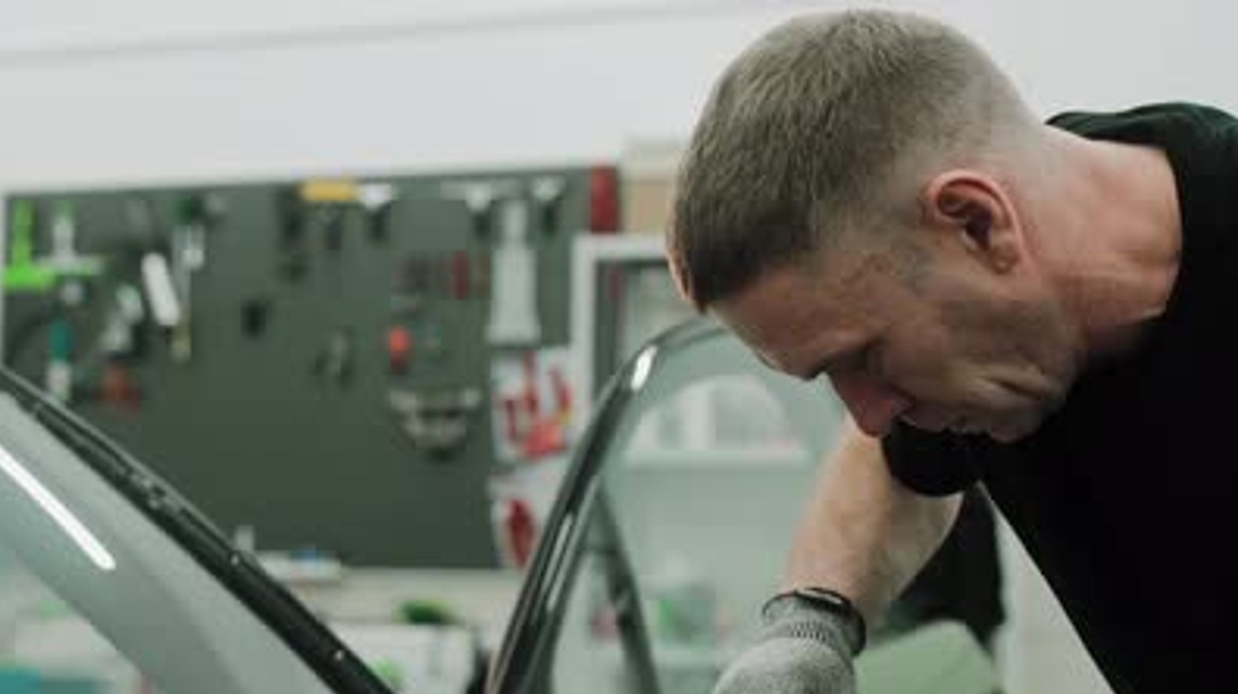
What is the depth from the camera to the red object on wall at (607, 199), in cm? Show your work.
Edges: (605, 165), (605, 233)
Real size parallel to the image plane ≈ 22.2 cm
Size in pixels = 233 - 165 = 68 px
Focal length ≈ 1630 px
Distance = focal length * real size / size in pixels = 1630 * 22.2 / 68 = 532.1 cm
